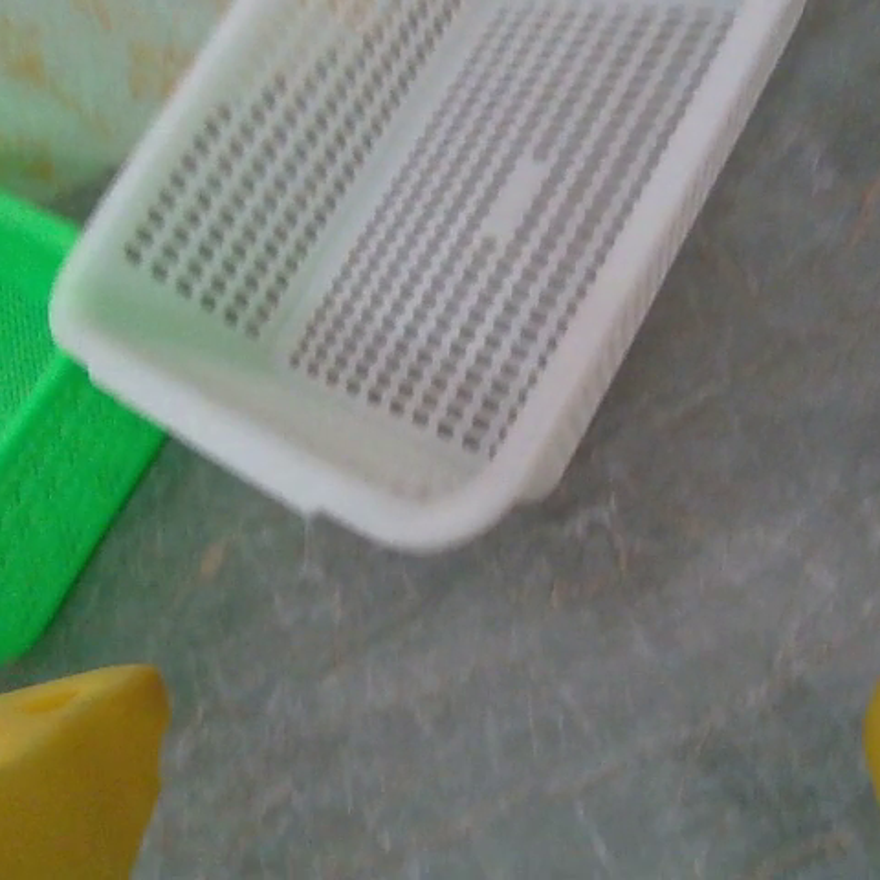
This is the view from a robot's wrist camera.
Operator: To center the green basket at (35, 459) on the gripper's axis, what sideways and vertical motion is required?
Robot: 227 mm left / 85 mm down
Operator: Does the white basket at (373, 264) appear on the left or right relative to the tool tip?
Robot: left
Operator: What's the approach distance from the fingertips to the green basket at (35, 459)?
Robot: approximately 227 mm
